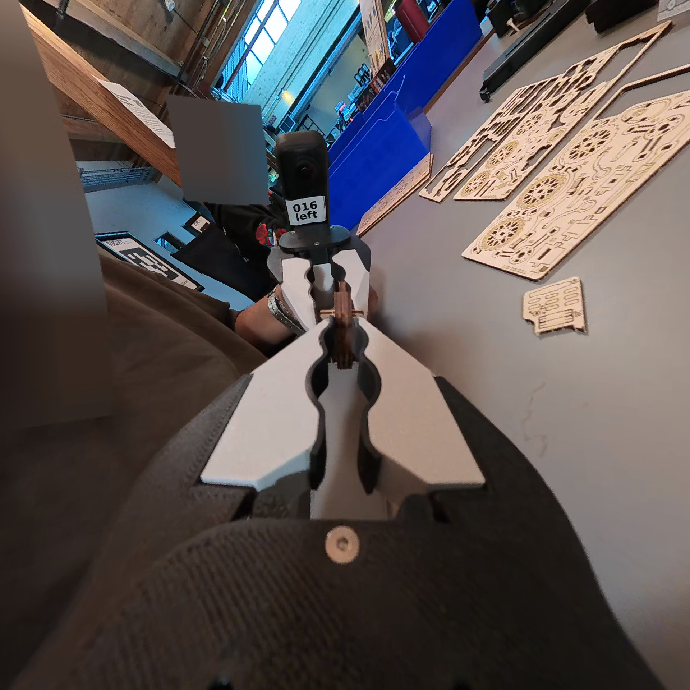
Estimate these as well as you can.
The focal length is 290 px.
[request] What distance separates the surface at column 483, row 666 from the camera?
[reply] 38 mm
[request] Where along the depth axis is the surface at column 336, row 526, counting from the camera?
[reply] 53 mm
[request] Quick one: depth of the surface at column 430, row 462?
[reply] 68 mm
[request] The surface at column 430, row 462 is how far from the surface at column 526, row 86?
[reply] 497 mm
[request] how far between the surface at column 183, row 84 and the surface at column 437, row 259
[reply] 6496 mm
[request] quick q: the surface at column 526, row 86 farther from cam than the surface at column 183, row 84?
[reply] nope
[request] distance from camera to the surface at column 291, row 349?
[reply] 107 mm
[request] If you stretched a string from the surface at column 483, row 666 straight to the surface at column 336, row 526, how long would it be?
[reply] 26 mm
